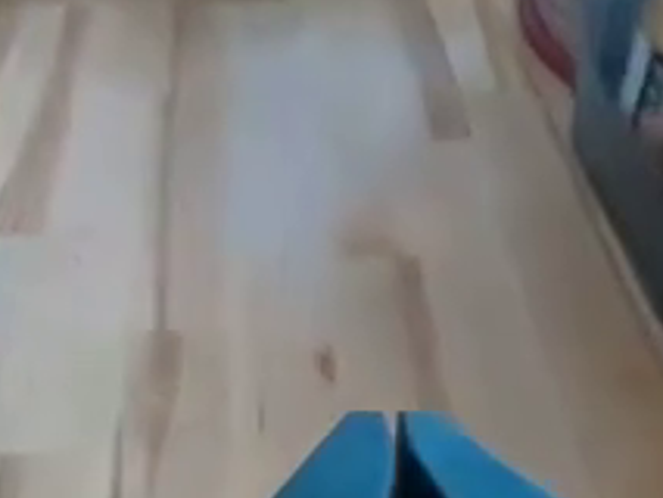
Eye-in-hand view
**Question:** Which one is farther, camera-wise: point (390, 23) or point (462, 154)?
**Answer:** point (390, 23)

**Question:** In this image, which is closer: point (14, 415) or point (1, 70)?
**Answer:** point (14, 415)

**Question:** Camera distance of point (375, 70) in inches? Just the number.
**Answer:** 23.9

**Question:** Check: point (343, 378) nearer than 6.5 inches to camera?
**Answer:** Nope.

